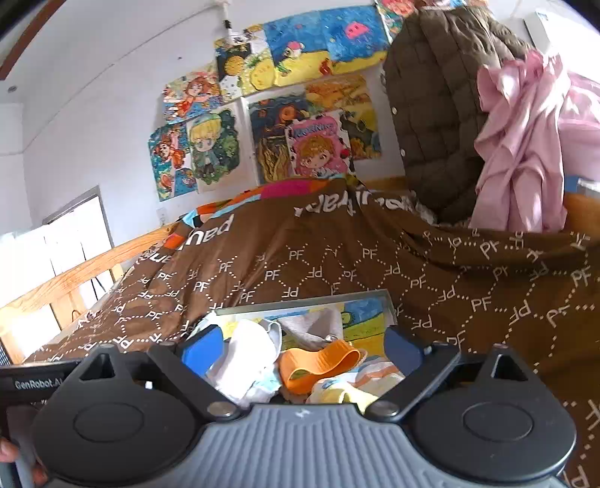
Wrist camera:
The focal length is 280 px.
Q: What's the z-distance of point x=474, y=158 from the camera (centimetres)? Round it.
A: Roughly 50 centimetres.
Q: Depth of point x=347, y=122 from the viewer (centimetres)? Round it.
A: Somewhere near 101 centimetres.
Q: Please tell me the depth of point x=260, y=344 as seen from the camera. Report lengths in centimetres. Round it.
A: Somewhere near 31 centimetres.
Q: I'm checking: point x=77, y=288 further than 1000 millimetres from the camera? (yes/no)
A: no
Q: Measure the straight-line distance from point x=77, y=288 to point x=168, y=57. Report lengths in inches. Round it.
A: Best guess: 47 inches.
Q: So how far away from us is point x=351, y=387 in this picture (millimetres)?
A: That's 211 millimetres.
